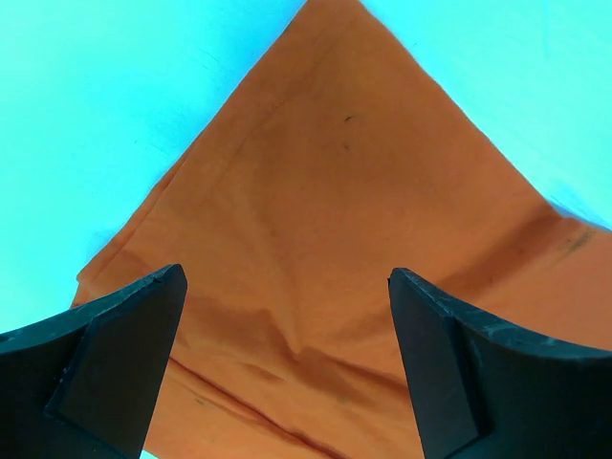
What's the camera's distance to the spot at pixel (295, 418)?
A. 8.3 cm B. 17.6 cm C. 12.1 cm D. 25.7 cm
D
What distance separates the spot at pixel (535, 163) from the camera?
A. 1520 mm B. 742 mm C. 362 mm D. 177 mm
D
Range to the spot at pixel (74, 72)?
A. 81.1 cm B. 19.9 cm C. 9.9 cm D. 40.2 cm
B
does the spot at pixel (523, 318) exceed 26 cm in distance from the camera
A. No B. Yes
A
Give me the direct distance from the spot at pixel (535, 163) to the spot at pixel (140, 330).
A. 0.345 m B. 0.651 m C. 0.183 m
C
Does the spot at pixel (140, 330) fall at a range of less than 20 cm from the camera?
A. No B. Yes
B
